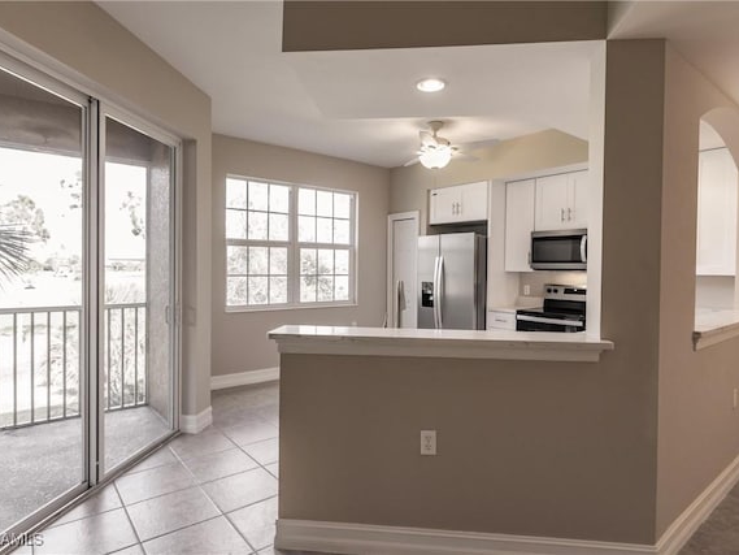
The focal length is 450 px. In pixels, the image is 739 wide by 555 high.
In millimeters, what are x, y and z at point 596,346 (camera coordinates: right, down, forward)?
(934, 283, 1862)

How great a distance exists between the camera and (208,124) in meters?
3.55

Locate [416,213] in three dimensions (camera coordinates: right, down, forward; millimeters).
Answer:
(580, -790, 5614)

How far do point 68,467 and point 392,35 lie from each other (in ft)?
9.10

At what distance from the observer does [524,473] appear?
1944mm

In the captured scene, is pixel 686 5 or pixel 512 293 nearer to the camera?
pixel 686 5

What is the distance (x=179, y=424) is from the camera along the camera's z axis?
3.48 meters

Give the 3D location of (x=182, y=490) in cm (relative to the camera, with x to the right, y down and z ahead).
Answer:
(-106, 121, 257)

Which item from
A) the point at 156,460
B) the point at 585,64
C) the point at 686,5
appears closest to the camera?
the point at 686,5

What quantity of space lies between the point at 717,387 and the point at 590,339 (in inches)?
44.3

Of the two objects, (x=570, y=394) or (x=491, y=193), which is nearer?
(x=570, y=394)

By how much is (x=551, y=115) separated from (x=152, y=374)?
3.19 meters

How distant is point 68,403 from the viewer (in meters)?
2.48

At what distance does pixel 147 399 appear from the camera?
10.5 ft

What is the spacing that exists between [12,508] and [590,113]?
10.6 feet

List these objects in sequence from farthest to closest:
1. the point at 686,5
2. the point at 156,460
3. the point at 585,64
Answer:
the point at 156,460 → the point at 585,64 → the point at 686,5

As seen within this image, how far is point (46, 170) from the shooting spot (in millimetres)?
2257

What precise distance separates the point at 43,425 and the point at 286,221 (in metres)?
3.23

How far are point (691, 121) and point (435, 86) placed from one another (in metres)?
1.19

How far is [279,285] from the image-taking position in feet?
16.8

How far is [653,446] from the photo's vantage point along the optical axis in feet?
6.20

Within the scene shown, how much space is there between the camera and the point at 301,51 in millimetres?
1981

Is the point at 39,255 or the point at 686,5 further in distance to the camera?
the point at 39,255
